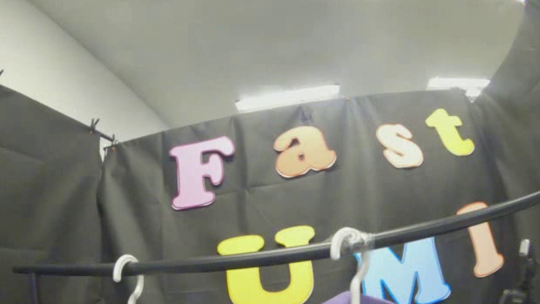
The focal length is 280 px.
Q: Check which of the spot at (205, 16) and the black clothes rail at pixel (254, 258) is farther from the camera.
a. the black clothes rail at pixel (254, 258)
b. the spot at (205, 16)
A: b
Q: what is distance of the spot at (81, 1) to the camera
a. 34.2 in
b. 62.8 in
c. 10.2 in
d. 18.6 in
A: b
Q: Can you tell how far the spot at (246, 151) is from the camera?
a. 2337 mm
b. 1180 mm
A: b
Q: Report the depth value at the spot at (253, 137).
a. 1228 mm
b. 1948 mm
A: a
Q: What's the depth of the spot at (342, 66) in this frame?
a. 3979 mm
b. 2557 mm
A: b
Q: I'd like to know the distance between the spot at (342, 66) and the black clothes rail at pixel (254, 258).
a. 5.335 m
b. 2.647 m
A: b
